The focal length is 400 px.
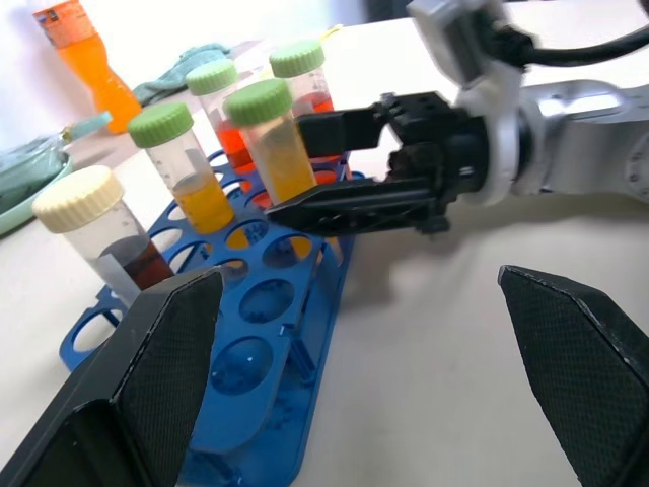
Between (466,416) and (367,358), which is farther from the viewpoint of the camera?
(367,358)

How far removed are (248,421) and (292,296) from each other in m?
0.062

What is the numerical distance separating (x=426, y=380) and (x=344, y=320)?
59 mm

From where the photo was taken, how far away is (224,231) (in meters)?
0.251

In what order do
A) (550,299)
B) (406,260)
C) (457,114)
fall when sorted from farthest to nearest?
(406,260) → (457,114) → (550,299)

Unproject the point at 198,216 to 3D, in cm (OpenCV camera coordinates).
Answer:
(-7.9, -1.8, 25.0)

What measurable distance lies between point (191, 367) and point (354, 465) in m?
0.116

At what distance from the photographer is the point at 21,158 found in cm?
49.4

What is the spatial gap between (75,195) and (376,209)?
0.431 feet

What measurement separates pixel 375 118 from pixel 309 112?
4.6 cm

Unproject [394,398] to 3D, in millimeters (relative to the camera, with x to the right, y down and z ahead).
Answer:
(32, 70, 184)

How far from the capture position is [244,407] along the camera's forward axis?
0.500 ft

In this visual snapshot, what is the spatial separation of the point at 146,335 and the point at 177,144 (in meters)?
0.181

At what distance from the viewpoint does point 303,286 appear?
193 millimetres

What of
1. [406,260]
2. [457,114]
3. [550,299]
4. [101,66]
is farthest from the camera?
[101,66]

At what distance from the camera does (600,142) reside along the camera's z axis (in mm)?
199

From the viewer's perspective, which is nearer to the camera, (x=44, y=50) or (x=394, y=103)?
(x=394, y=103)

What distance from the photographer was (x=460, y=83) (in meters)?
0.191

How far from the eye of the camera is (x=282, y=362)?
16.3 centimetres

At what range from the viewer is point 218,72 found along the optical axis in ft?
0.872

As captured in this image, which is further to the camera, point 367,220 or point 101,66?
point 101,66

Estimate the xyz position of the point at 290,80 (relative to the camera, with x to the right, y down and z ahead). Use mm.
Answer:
(-22, -106, 255)

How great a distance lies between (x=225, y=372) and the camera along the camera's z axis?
171 millimetres
